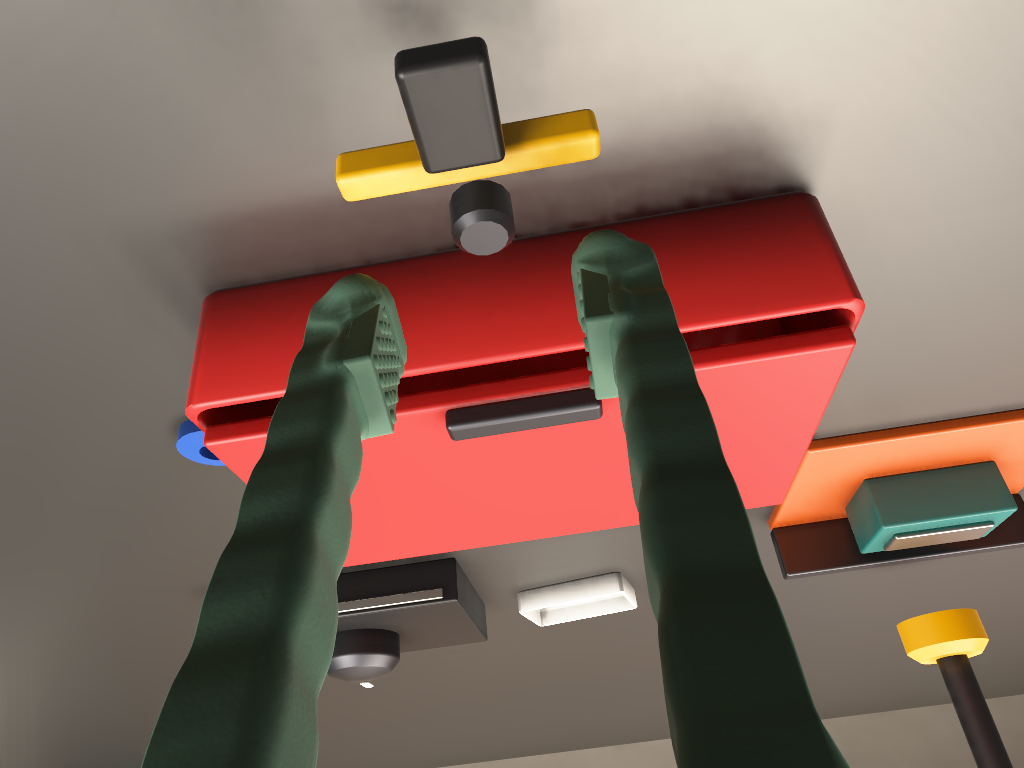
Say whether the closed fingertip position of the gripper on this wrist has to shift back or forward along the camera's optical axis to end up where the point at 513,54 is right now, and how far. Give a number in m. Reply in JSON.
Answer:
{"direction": "forward", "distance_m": 0.024}

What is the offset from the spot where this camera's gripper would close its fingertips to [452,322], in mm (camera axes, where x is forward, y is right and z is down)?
(65, -13, -2)

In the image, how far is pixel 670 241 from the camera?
0.797 feet

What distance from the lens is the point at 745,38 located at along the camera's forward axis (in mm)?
199

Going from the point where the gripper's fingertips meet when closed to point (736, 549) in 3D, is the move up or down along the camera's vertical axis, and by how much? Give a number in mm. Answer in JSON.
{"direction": "down", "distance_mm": 36}

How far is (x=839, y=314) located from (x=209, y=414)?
21.2 centimetres

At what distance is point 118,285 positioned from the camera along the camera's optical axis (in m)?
0.256

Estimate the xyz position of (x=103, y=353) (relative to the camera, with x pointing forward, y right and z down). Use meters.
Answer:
(0.288, -0.160, -0.012)

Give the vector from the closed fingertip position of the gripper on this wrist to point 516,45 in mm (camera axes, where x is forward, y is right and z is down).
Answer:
(22, 7, -71)

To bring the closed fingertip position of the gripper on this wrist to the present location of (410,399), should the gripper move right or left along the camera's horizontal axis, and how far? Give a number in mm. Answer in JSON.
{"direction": "left", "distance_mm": 27}

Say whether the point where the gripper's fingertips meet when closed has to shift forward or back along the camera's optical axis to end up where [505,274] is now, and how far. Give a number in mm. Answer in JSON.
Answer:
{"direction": "forward", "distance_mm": 73}

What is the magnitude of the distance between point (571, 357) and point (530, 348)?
0.289 feet

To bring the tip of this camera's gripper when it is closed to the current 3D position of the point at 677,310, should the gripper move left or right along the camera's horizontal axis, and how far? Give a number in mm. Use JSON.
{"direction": "right", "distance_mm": 57}

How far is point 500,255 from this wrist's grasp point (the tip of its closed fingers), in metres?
0.081

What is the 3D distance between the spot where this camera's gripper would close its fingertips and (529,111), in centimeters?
7.3

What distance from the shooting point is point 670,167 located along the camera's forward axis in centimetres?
23.5

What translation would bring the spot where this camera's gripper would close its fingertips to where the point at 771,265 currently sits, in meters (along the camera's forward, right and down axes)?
(0.060, 0.088, -0.019)

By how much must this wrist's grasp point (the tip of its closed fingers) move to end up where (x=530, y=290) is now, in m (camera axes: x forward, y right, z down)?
(0.068, 0.012, -0.012)

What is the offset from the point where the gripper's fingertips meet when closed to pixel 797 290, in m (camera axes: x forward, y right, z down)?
(0.053, 0.094, -0.011)

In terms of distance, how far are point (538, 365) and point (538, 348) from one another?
0.089 metres
